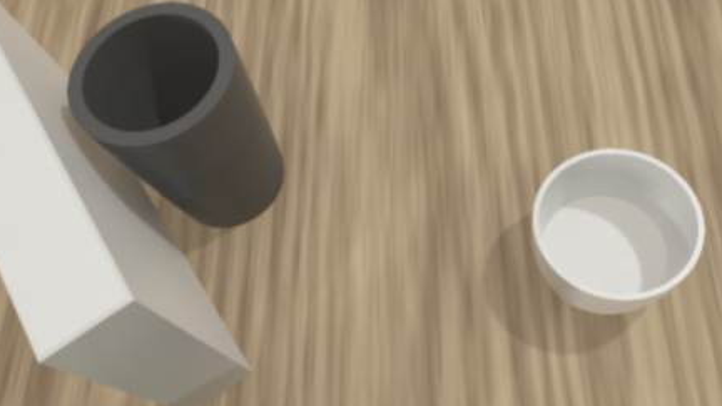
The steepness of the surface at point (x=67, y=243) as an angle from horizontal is 0 degrees.
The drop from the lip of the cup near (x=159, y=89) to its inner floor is 5.9cm.
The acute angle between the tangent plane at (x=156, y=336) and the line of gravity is 0 degrees.
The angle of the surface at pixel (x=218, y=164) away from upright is 3 degrees.
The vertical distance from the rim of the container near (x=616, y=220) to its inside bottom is 2.4cm.
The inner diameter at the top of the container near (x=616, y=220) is 4.4cm.
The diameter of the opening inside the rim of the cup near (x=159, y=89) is 4.0cm.
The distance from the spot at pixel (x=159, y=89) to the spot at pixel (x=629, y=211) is 15.7cm.
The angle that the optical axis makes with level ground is 63 degrees.
